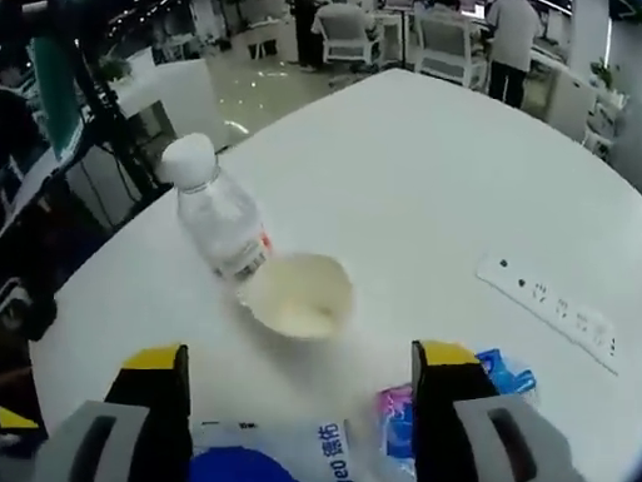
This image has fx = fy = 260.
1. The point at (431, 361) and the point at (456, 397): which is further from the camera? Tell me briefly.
Probably the point at (431, 361).
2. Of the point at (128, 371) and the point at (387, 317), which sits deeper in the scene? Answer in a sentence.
The point at (387, 317) is further away.
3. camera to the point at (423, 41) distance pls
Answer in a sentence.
The depth is 1545 millimetres.
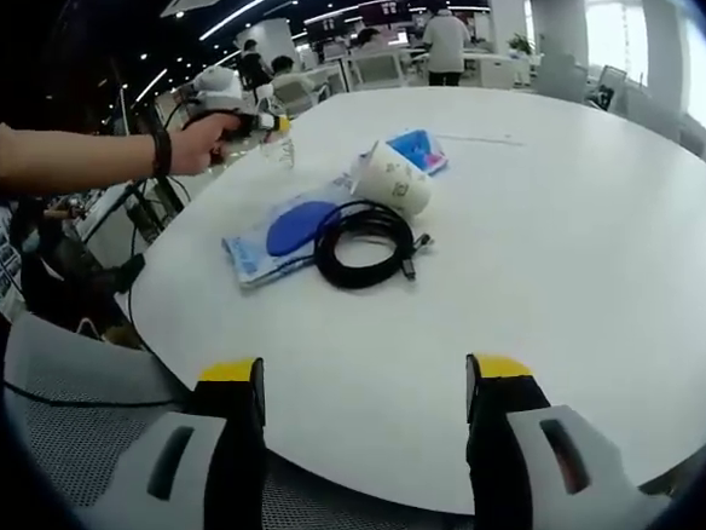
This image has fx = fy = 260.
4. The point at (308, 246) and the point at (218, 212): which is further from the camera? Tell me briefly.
Probably the point at (218, 212).
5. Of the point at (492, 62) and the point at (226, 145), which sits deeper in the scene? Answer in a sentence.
The point at (492, 62) is further away.
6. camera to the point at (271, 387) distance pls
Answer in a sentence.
The depth is 201 millimetres.
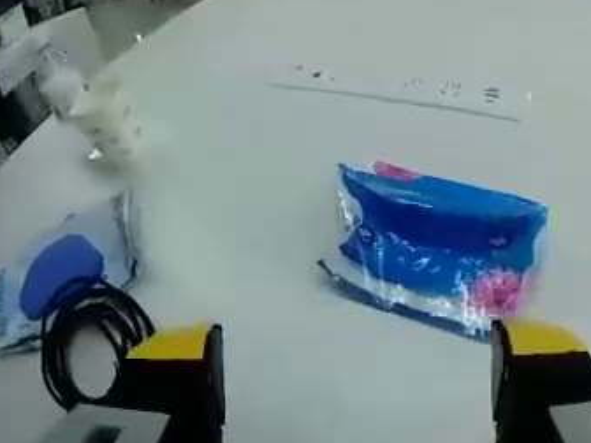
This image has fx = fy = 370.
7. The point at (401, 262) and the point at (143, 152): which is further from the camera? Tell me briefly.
Probably the point at (143, 152).
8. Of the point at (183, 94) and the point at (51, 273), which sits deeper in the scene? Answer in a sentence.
The point at (183, 94) is further away.
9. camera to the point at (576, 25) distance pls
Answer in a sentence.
The depth is 362 millimetres.
